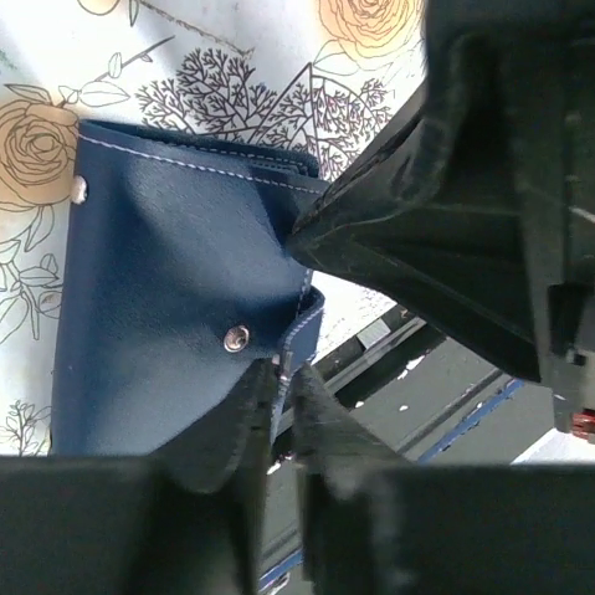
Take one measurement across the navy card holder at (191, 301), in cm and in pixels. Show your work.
Real size: about 7.9 cm
Edge pixels: (64, 286), (320, 312)
Apparent size = sqrt((320 - 64)^2 + (312 - 286)^2) = 257 px
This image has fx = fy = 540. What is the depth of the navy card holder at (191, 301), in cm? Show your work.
Depth = focal length * real size / apparent size = 540 * 7.9 / 257 = 16.6 cm
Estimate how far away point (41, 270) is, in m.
0.145
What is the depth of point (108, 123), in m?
0.137
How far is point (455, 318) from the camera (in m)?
0.130
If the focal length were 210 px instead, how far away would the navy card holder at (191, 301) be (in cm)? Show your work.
Depth = focal length * real size / apparent size = 210 * 7.9 / 257 = 6.5 cm
